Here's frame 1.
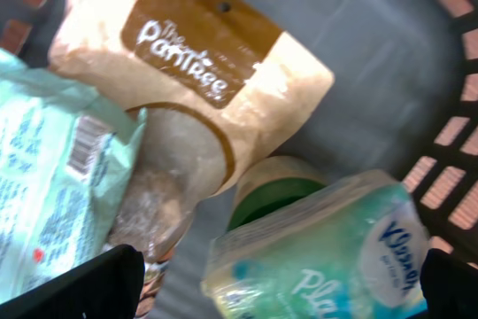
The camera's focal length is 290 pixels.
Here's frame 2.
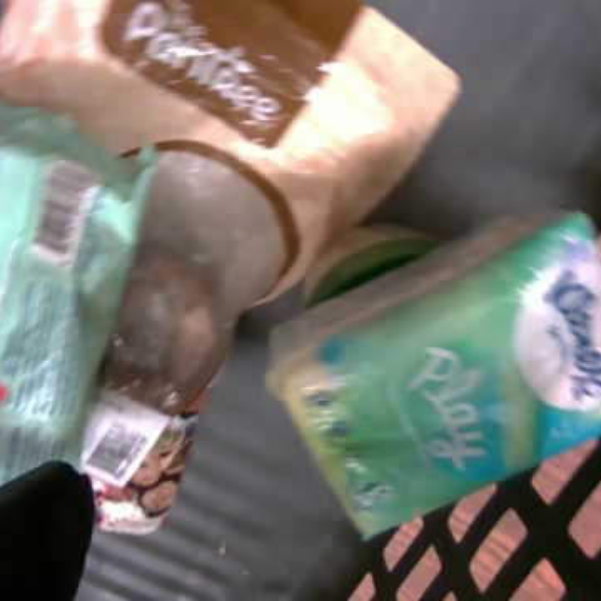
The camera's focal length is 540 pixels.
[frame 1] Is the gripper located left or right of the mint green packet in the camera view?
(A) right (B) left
(B)

